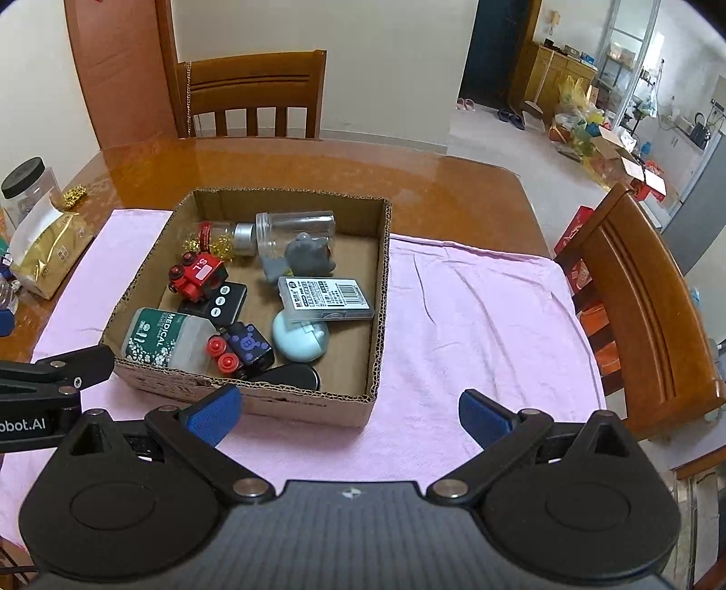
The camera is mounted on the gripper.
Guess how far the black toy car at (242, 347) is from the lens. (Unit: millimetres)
The depth is 292 millimetres.
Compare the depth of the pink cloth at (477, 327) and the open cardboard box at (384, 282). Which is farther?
The pink cloth, I'd say.
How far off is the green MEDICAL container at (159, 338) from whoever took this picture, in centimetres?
The green MEDICAL container at (159, 338) sits about 27.6 centimetres away.
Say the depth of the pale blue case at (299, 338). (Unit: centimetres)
Close to 30.7 centimetres.
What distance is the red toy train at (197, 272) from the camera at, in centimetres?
Looks like 31.9 centimetres.
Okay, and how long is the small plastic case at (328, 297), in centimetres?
It comes to about 8.5 centimetres.
